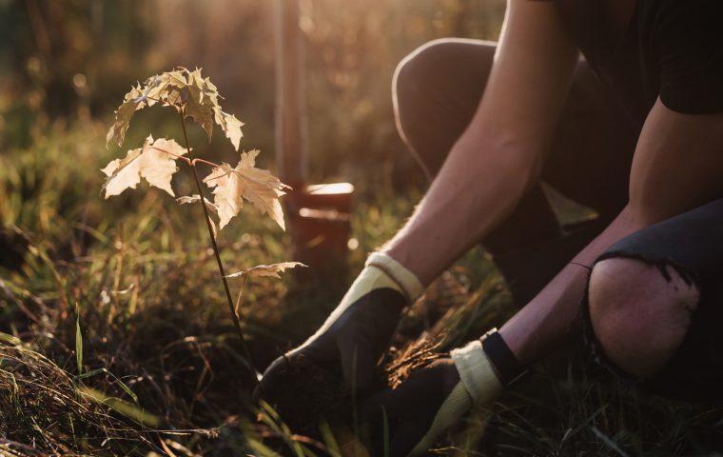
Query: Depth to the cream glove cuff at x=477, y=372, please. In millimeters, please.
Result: 1156
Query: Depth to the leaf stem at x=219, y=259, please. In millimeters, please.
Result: 1046
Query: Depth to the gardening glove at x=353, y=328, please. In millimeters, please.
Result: 1208
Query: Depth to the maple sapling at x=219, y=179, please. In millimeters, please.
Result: 1030
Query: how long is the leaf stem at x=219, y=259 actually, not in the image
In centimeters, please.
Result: 30.8
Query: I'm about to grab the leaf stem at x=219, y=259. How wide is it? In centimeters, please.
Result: 0.4
